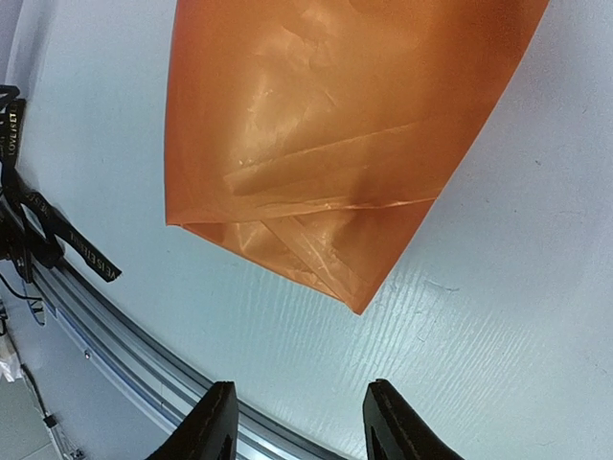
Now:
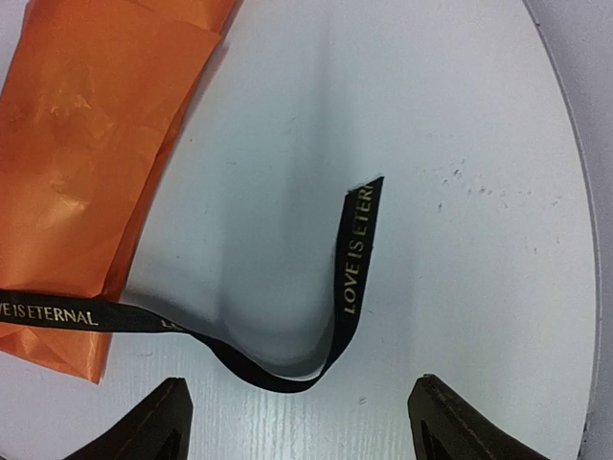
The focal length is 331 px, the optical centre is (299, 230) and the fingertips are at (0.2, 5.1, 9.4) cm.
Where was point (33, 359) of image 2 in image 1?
[251, 257]
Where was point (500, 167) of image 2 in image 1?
out of view
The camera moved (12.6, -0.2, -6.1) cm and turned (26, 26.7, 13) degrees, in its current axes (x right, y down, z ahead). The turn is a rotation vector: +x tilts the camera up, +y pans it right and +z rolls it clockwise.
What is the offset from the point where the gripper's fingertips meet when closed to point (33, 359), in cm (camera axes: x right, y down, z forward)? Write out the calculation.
Match in image 1: (251, 257)
Lens distortion: too large to triangulate
Estimated depth ≈ 19.3 cm
Right of the camera ≈ -21.6 cm
Down from the camera ≈ 10.5 cm
Offset = (right, down, depth) - fingertips = (-21.6, 10.5, 19.3) - (0.2, 5.1, 9.4) = (-21.8, 5.4, 9.9) cm
Between the fingers? no
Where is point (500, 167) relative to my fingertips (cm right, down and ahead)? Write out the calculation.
Match in image 1: out of view, so can't triangulate
Estimated depth ≈ 23.8 cm
Right of the camera ≈ 16.8 cm
Down from the camera ≈ -5.3 cm
Offset = (right, down, depth) - fingertips = (16.8, -5.3, 23.8) - (0.2, 5.1, 9.4) = (16.6, -10.4, 14.4) cm
Between the fingers? no
